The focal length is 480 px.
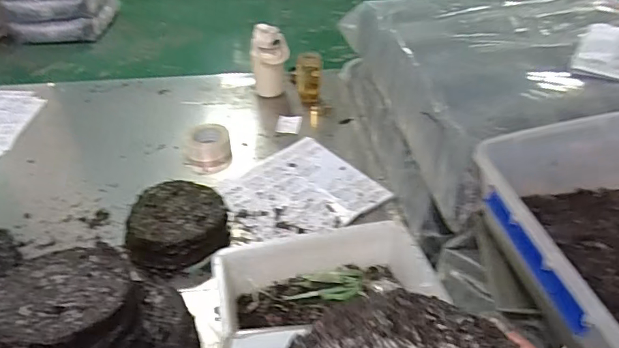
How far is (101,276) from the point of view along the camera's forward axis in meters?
0.74

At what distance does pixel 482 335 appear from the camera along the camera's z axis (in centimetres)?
38.5

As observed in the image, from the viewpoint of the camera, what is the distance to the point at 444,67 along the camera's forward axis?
3.341 ft

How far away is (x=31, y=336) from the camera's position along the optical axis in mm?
626

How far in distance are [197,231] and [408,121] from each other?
20.30 inches

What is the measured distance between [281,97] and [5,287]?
1007 millimetres

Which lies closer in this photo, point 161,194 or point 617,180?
point 617,180

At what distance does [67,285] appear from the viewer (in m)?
0.72

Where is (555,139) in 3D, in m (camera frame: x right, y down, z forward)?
(0.390, -0.054, 0.765)

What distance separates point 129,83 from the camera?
160.6 cm

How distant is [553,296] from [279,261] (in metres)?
0.48

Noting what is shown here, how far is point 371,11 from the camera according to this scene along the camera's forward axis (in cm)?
130.9

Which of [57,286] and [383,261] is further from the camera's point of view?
[383,261]

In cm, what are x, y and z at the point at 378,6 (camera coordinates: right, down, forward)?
(18.6, -44.9, 129.8)

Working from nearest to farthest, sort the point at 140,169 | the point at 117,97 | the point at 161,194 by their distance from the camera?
the point at 161,194
the point at 140,169
the point at 117,97

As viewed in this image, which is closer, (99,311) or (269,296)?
(99,311)

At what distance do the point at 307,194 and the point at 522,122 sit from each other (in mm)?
509

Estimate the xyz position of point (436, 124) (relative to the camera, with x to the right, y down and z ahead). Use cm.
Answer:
(23.6, -9.1, 89.2)

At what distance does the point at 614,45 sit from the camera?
41.88 inches

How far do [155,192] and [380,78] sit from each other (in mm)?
619

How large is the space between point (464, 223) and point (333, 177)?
438 millimetres

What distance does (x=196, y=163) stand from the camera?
1.26m

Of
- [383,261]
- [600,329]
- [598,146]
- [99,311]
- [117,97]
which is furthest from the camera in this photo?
[117,97]
